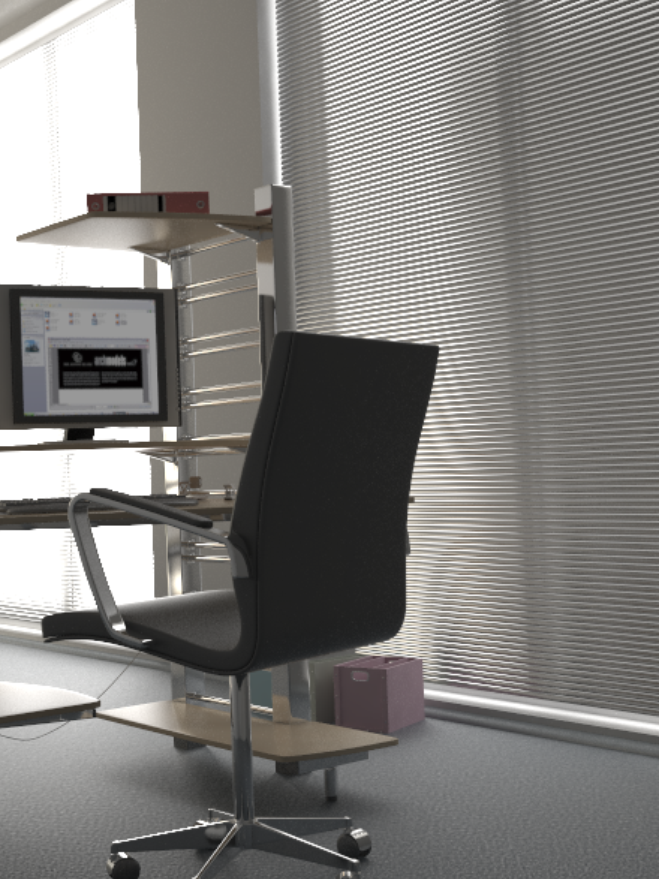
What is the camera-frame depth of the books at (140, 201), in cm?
360.9
